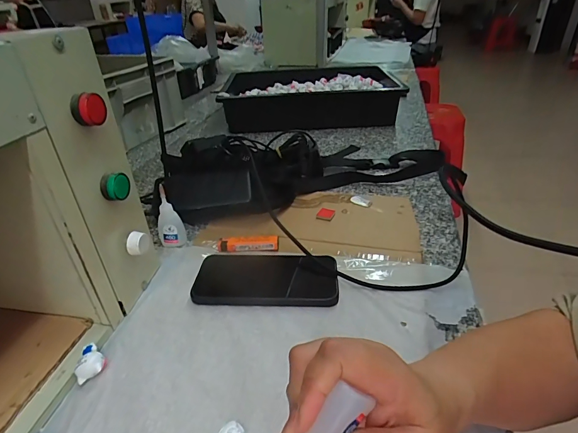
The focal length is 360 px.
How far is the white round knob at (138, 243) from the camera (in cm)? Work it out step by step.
Endpoints: (125, 243), (151, 243)
Real size ≈ 2.8 cm
Apparent size = 151 - 125 = 26 px
Distance from the camera = focal length × real size / apparent size = 360 × 2.8 / 26 = 38.8 cm
